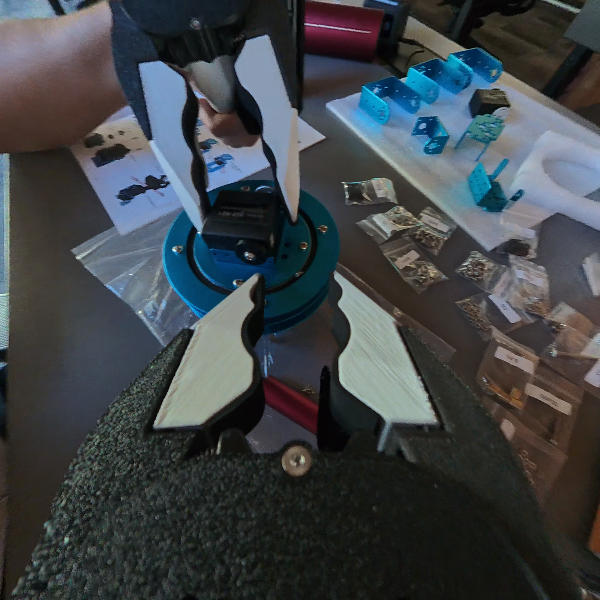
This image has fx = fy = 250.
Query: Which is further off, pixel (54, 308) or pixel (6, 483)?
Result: pixel (54, 308)
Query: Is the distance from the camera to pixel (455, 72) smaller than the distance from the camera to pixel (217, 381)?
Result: no
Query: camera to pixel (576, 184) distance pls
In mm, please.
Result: 303 millimetres
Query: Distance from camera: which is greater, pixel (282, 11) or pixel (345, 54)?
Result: pixel (345, 54)
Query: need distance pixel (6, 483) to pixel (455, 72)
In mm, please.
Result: 673 millimetres
